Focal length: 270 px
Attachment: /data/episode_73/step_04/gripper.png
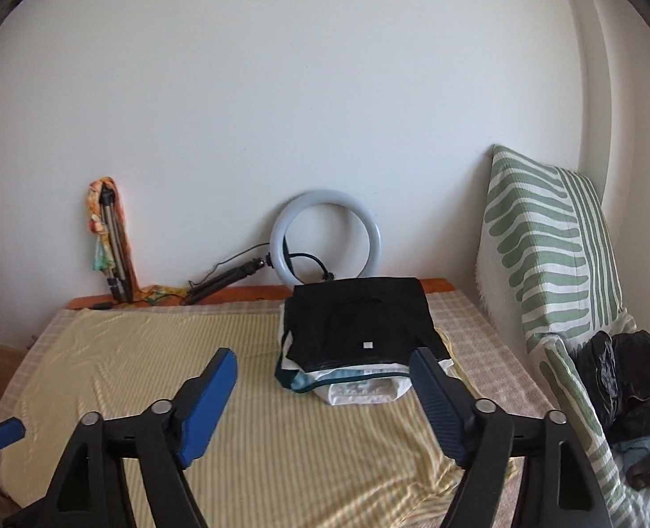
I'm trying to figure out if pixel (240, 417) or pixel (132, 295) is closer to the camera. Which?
pixel (240, 417)
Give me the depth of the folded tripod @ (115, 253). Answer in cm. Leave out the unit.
50.6
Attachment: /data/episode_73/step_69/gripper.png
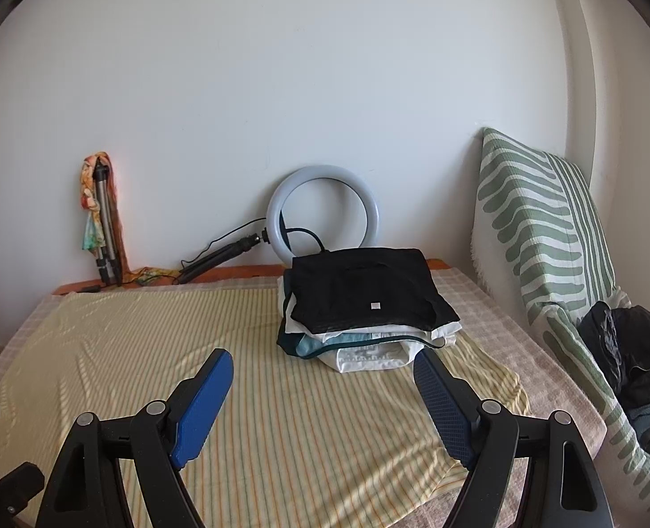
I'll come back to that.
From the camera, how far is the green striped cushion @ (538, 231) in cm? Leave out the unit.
51.5
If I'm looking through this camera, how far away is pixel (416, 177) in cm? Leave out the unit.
63.5
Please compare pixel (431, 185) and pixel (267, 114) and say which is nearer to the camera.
pixel (267, 114)
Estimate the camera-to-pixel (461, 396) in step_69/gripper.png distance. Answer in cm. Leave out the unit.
7.4
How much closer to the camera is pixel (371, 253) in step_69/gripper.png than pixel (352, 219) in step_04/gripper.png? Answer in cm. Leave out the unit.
13.5
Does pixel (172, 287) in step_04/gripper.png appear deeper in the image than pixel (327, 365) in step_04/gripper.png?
yes
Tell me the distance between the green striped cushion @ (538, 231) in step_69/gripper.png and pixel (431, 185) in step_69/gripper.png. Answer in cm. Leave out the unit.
30.8
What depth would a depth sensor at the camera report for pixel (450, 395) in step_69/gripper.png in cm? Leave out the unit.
7.6
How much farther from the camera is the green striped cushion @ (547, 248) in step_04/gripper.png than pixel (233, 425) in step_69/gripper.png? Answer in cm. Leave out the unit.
24.8
